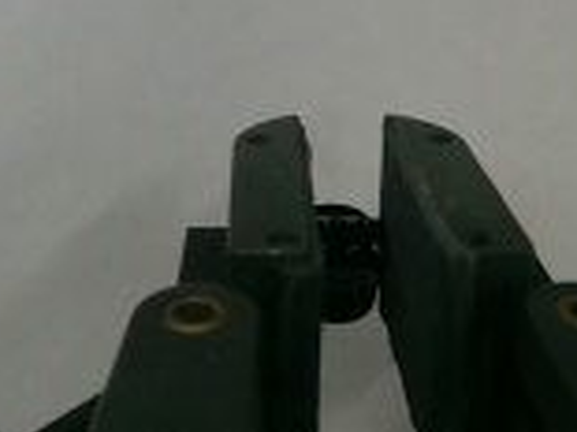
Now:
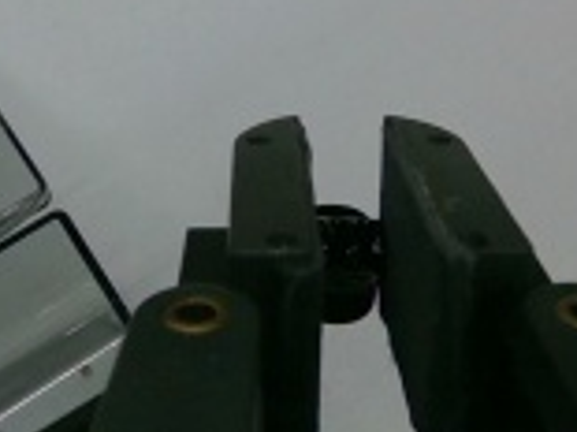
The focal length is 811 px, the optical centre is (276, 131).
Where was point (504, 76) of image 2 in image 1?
out of view
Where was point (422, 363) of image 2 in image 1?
on the gripper
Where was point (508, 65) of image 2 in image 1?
out of view
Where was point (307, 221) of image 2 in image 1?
on the gripper
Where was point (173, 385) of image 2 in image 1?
on the gripper
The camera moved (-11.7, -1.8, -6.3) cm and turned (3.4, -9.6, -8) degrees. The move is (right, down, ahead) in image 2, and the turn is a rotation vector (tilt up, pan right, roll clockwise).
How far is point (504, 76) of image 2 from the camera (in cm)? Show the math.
Same point in image 1: out of view, so can't triangulate
Depth by eye ≈ 24.1 cm
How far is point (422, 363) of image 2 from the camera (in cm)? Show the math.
Same point in image 1: it moves with the camera, so can't triangulate
Depth by eye ≈ 8.2 cm
